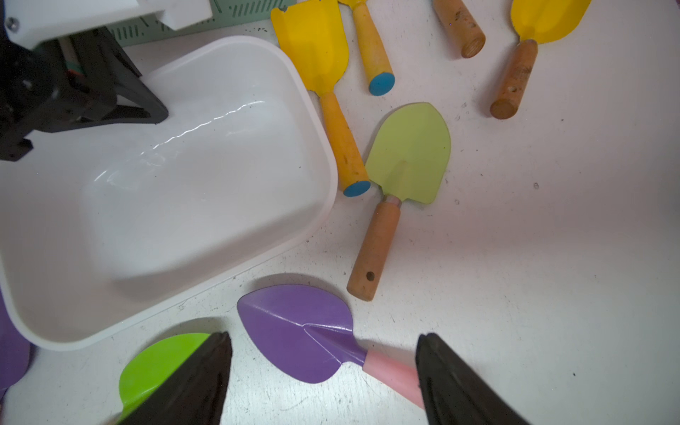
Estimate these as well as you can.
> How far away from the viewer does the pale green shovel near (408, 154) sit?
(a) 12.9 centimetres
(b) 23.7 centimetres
(b) 23.7 centimetres
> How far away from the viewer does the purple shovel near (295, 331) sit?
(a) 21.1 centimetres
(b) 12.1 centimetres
(a) 21.1 centimetres
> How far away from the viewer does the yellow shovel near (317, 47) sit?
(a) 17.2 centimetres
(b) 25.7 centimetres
(b) 25.7 centimetres
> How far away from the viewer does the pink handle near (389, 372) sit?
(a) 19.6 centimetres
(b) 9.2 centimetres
(a) 19.6 centimetres
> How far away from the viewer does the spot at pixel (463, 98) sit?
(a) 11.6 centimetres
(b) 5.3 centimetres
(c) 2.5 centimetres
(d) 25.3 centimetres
(d) 25.3 centimetres
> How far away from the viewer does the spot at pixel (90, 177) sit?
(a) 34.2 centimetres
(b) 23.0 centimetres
(b) 23.0 centimetres
